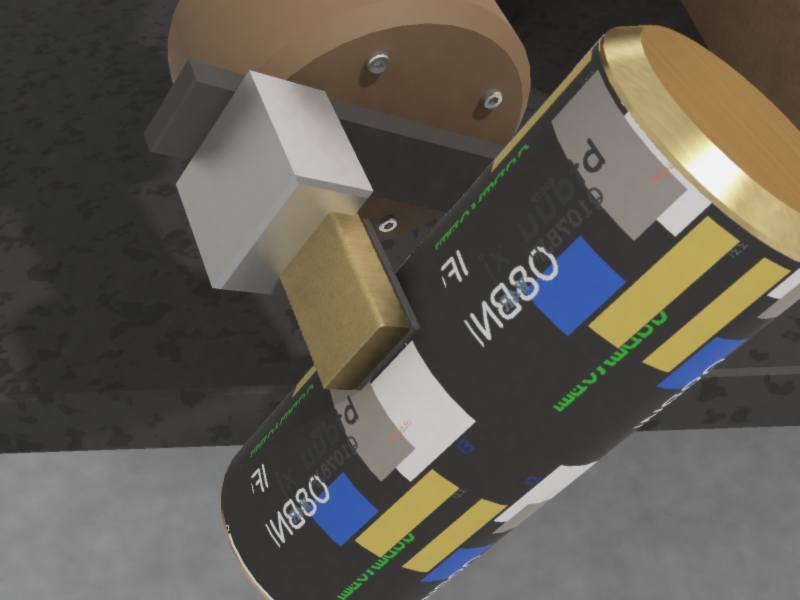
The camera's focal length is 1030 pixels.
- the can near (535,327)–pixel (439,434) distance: 3 cm
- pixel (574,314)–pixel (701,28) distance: 47 cm
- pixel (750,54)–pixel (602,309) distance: 38 cm
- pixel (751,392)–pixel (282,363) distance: 17 cm
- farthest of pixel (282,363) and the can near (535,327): pixel (282,363)
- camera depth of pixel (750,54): 49 cm
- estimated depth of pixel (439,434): 18 cm
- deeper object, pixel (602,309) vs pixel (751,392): pixel (751,392)
